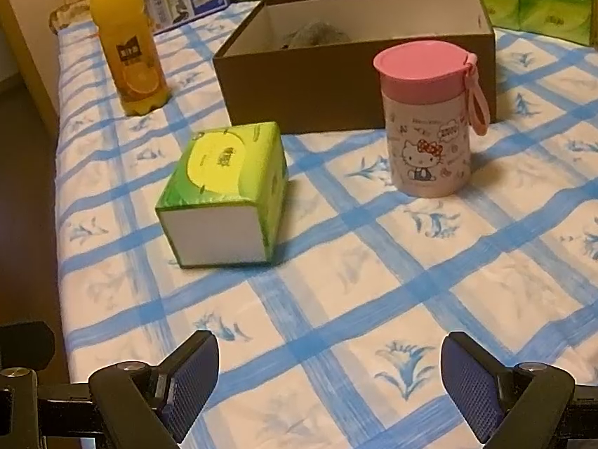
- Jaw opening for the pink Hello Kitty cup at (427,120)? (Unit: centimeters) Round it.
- Around 10 cm.
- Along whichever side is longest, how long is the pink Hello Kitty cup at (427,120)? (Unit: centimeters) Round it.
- Around 16 cm.
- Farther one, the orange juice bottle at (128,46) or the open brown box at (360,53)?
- The orange juice bottle.
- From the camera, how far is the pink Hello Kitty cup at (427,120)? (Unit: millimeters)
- Around 480 mm.
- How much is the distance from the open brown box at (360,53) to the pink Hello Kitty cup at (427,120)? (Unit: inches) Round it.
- Around 6 in.
